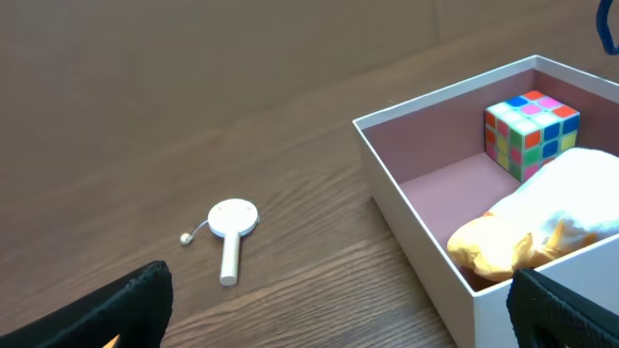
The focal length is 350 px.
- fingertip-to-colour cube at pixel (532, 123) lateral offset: Right 166 mm
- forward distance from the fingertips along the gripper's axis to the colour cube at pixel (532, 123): 214 mm
